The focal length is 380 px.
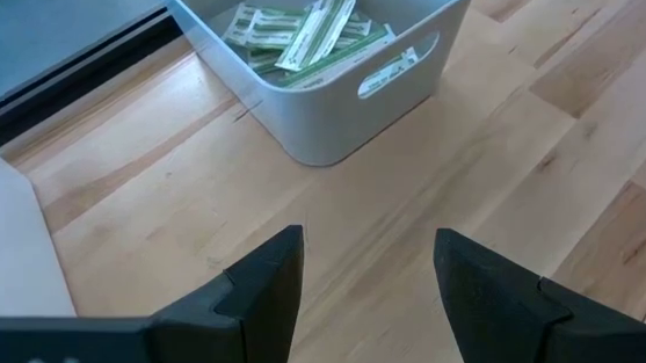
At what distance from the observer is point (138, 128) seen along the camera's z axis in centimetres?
27.8

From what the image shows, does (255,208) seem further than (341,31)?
No

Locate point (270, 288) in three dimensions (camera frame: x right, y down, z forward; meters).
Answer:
(-0.010, 0.020, 0.070)

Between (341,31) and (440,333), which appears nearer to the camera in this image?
(440,333)

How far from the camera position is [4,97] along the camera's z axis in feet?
0.930

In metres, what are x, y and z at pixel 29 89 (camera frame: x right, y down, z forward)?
(-0.216, -0.068, 0.286)

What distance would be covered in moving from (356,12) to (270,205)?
17.2cm

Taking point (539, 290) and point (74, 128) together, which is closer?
point (539, 290)

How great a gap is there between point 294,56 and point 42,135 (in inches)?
7.68

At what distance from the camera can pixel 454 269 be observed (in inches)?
3.48

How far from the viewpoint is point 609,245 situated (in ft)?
0.653

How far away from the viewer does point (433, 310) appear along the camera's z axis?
19.4cm

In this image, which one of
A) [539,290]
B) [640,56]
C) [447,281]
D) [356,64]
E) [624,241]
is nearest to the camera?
[539,290]

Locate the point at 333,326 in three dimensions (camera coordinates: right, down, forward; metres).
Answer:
(0.006, 0.076, 0.197)

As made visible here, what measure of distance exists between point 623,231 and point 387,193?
13.4 centimetres

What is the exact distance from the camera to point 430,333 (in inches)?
7.45

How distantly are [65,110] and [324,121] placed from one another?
22.2 centimetres

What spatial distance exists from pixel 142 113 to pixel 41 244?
4.34 inches

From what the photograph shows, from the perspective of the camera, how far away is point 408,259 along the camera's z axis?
209 millimetres

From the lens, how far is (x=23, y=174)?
268mm

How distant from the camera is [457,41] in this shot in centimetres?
28.6

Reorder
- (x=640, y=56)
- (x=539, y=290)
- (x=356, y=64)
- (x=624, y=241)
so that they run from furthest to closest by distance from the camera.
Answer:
1. (x=640, y=56)
2. (x=624, y=241)
3. (x=356, y=64)
4. (x=539, y=290)

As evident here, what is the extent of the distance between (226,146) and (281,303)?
7.82 inches
